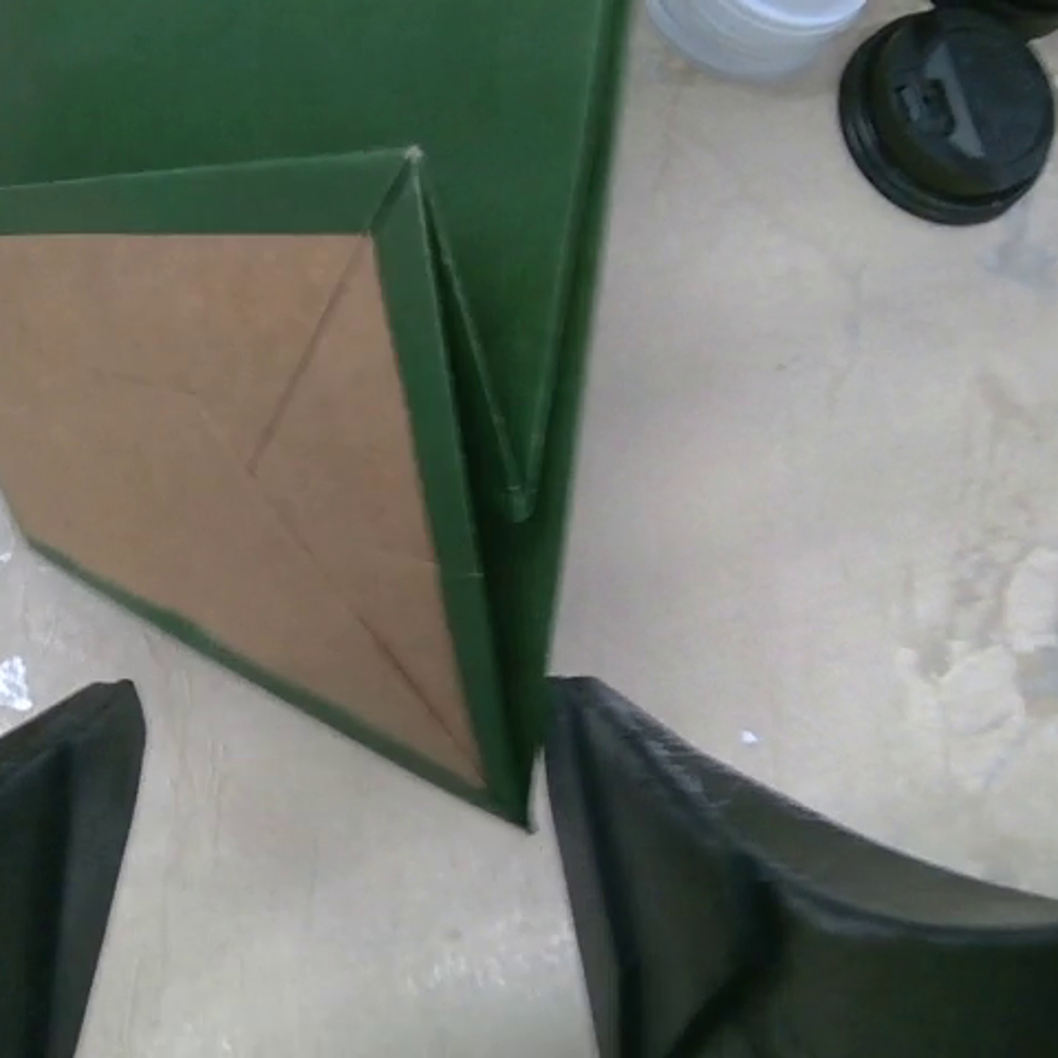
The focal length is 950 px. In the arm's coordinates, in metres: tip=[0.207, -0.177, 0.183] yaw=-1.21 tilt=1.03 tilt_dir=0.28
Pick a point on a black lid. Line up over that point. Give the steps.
Black lid: at (948, 98)
Spot straight below the gripper: (301, 714)
Offset right in the picture ≈ 0.247 m
Offset up in the picture ≈ 0.239 m
Picture right, in the arm's axes = (cos(yaw), sin(yaw)) = (cos(-1.21), sin(-1.21)) = (0.353, -0.936)
Picture up, in the arm's axes = (-sin(yaw), cos(yaw)) = (0.936, 0.353)
Move = offset right × picture right + offset up × picture up = 0.247 × (0.353, -0.936) + 0.239 × (0.936, 0.353) = (0.311, -0.147) m
Target = tip + move = (0.207, -0.177) + (0.311, -0.147) = (0.518, -0.324) m
Distance to move = √(0.311² + (-0.147)²) = 0.344 m
Lined up already (within 0.02 m)? 0.344 ≥ 0.02, so no
